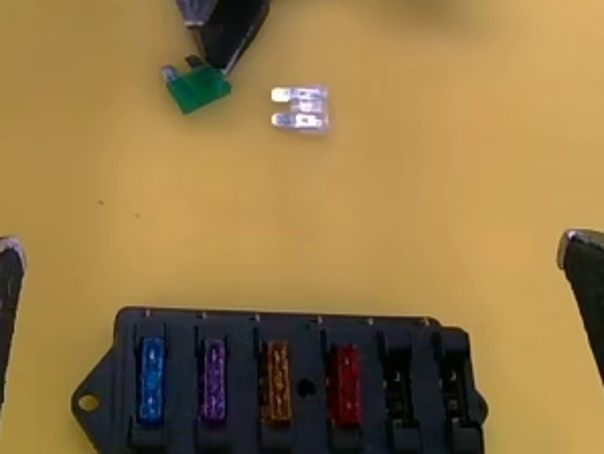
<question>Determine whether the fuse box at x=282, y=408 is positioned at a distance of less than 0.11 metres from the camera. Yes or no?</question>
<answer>No.</answer>
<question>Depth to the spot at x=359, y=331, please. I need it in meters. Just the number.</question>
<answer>0.204</answer>
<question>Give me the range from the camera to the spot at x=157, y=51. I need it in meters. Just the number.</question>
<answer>0.251</answer>
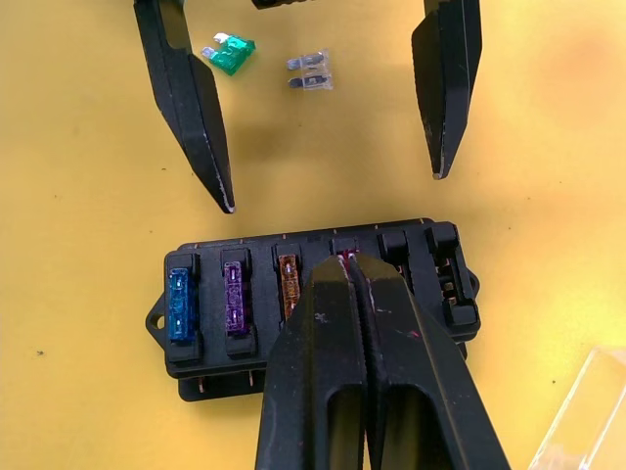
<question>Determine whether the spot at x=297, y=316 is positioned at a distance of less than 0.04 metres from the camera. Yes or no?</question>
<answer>No.</answer>
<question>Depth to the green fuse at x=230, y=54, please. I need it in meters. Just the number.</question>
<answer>0.163</answer>
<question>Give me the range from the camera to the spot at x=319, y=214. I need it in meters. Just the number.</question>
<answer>0.145</answer>
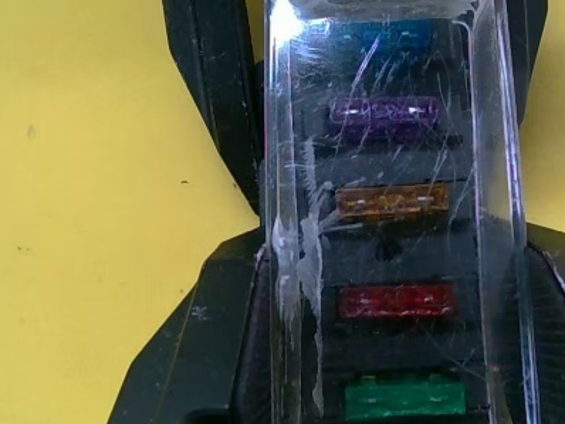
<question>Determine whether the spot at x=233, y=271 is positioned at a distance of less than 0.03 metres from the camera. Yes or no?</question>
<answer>No.</answer>
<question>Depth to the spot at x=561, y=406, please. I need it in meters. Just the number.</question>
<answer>0.067</answer>
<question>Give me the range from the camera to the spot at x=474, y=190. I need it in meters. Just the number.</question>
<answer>0.087</answer>
